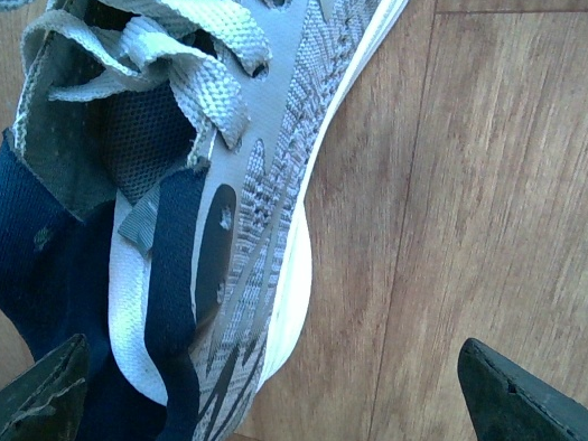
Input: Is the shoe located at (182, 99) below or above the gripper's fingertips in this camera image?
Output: Above
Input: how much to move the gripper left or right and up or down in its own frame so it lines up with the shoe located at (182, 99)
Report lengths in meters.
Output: Left 0.018 meters, up 0.053 meters
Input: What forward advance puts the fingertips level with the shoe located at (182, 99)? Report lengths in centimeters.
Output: Approx. 0.8 centimeters
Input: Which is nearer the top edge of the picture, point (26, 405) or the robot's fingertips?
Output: The robot's fingertips
